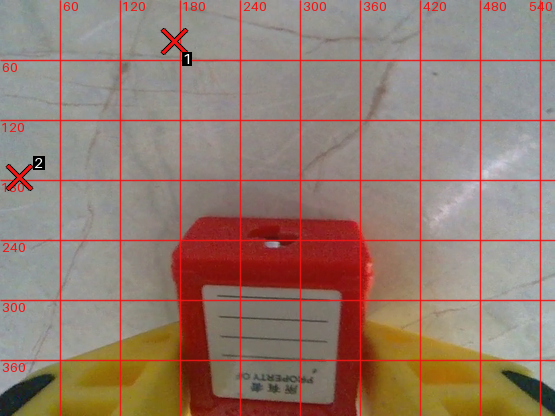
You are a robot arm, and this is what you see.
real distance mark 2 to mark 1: 52 millimetres
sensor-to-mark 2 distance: 83 millimetres
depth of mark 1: 69 millimetres
